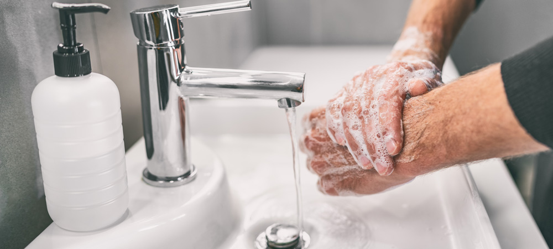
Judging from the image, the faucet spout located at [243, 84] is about 10 centimetres long.
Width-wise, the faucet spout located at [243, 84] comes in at 2 centimetres.
